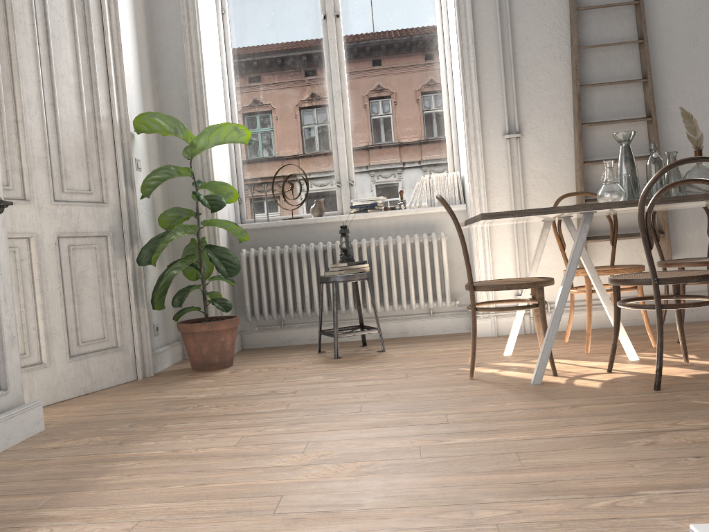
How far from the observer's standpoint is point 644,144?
163 inches

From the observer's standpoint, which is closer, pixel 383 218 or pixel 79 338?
pixel 79 338

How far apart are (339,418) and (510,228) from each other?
2270 mm

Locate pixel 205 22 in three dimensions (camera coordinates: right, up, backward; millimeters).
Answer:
(-1087, 1820, -4494)

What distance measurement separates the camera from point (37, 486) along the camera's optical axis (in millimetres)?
1969

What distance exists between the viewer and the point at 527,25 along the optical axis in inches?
164

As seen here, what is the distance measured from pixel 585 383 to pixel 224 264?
222 cm

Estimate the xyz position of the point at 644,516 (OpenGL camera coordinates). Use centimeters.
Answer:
(67, -56, -141)

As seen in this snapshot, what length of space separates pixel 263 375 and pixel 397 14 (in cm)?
298

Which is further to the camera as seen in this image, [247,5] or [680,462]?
[247,5]

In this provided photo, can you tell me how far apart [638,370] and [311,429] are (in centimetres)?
157

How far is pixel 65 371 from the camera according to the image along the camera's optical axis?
10.8 feet

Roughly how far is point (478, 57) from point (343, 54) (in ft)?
3.65

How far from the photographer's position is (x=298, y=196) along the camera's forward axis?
463 cm

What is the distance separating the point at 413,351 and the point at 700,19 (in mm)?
2922

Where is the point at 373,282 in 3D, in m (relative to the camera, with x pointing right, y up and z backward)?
(0.14, -0.08, -4.42)

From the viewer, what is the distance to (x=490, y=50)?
420 cm

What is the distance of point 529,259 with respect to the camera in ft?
13.9

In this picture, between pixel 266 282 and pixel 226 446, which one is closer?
pixel 226 446

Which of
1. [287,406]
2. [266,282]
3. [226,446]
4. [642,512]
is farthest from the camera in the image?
[266,282]

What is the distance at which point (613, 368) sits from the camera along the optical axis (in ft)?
9.70

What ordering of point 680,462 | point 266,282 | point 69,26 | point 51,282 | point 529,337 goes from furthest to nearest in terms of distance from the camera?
1. point 266,282
2. point 529,337
3. point 69,26
4. point 51,282
5. point 680,462

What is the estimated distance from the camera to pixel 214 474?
1939 mm
